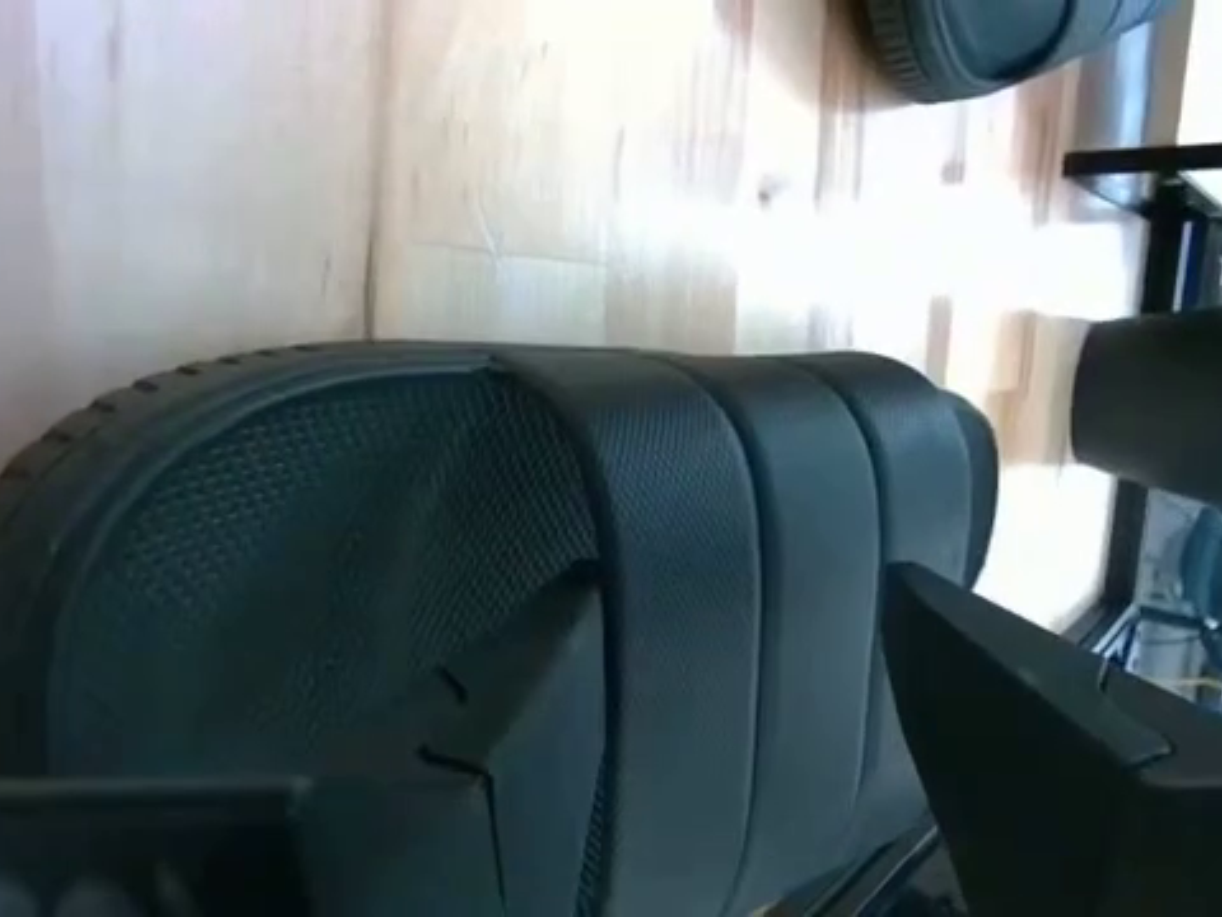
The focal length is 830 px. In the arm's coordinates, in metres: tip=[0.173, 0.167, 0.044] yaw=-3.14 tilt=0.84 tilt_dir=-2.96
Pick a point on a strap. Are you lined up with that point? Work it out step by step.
Strap: at (719, 485)
Spot straight below the gripper: (689, 566)
Error right in the picture ≈ 0.009 m
Error up in the picture ≈ 0.010 m
Picture right, in the arm's axes = (cos(yaw), sin(yaw)) = (cos(-3.14), sin(-3.14)) = (-1.000, -0.002)
Picture up, in the arm's axes = (-sin(yaw), cos(yaw)) = (0.002, -1.000)
Move = error right · picture right + error up · picture up = 0.009 · (-1.000, -0.002) + 0.010 · (0.002, -1.000) = (-0.009, -0.010) m
New position = tip + move = (0.173, 0.167) + (-0.009, -0.010) = (0.164, 0.157) m
Distance to move = √((-0.009)² + (-0.010)²) = 0.013 m
Lined up (within 0.02 m)? 0.013 < 0.02, so yes
